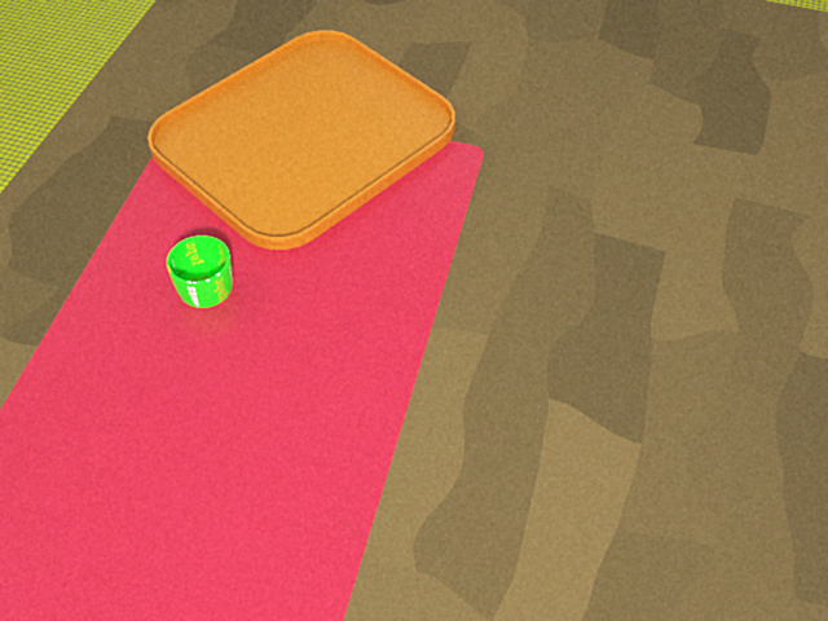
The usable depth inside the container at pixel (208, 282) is 2 centimeters.
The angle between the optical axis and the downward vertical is 37°.
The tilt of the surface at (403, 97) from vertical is 90°.
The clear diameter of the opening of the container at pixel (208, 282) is 3 centimeters.
